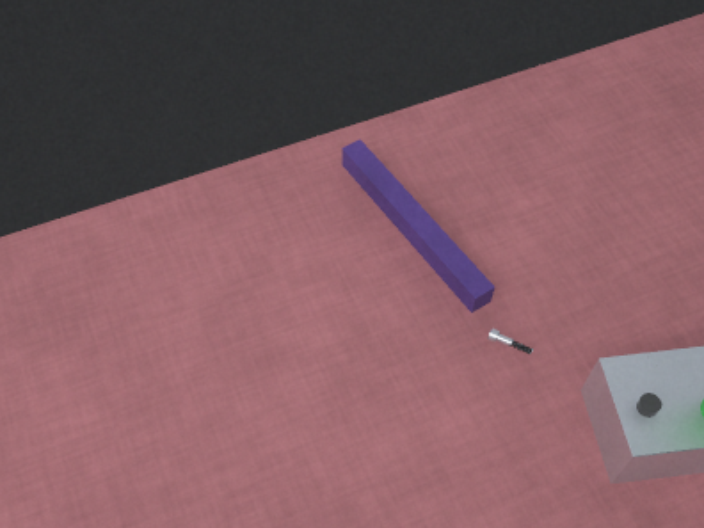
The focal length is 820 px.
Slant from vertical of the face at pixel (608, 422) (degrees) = 0°
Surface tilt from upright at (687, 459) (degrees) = 0°
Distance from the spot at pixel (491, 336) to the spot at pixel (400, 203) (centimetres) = 11cm
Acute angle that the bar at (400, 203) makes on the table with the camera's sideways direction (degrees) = 56°
